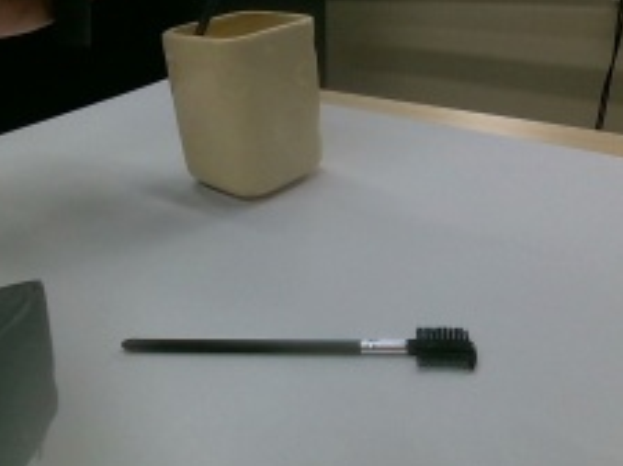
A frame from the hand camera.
> Is the black brush at (442, 348) nearer the camera than the cream square cup, or is it the reverse?
The black brush, it seems.
> For a two-finger grasp, how wide is the cream square cup? Roughly is fine.
Roughly 0.10m.
